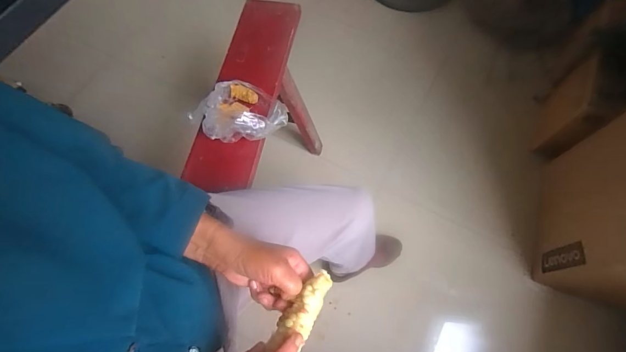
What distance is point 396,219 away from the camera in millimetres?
1044

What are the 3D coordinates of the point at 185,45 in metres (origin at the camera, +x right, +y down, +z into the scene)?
(-0.563, -0.578, 1.459)

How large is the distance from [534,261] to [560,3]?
1.087m

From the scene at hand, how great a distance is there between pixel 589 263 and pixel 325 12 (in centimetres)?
143.0

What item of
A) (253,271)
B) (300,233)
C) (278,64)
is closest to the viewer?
(253,271)

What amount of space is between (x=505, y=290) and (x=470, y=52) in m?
0.942

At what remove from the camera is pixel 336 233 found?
1.762 feet

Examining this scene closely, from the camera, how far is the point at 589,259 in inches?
30.60

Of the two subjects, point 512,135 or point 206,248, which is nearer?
point 206,248

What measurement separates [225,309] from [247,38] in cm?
58.2

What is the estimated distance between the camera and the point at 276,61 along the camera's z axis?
0.728m

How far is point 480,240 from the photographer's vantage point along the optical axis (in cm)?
102.0

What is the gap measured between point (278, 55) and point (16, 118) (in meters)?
0.556

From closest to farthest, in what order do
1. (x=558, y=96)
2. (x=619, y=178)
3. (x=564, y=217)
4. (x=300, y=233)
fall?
1. (x=300, y=233)
2. (x=619, y=178)
3. (x=564, y=217)
4. (x=558, y=96)

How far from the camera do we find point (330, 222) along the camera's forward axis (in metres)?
0.540

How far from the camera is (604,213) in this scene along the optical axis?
0.807 metres

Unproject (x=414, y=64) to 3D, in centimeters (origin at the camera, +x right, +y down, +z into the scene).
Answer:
(43.4, -47.4, 140.3)

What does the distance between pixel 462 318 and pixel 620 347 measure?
0.414 m

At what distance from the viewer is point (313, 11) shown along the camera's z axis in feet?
5.465

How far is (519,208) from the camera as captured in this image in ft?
3.495

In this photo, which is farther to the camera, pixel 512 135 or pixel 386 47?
pixel 386 47

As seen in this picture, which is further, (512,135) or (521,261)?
(512,135)

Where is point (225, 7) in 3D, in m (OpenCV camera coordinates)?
(-0.552, -1.061, 2.076)
